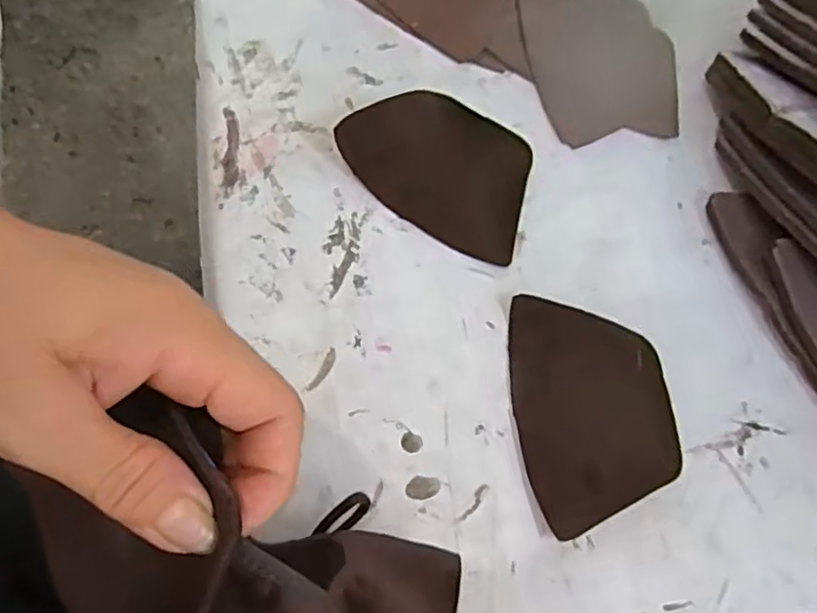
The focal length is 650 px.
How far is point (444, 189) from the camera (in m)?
0.324
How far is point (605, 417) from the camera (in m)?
0.298
